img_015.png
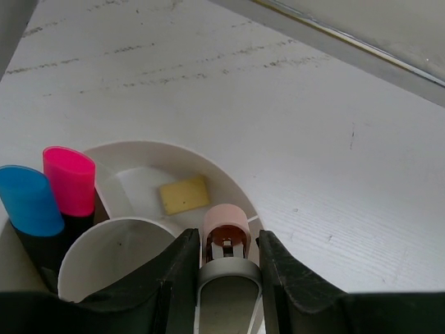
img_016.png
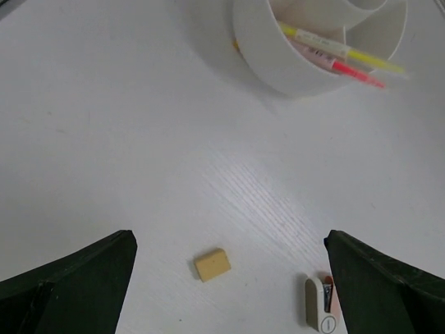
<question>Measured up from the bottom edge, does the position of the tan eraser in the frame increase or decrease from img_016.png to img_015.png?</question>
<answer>increase</answer>
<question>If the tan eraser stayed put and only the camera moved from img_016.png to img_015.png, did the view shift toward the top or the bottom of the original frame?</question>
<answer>the bottom</answer>
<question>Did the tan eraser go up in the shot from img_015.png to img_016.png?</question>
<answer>no</answer>
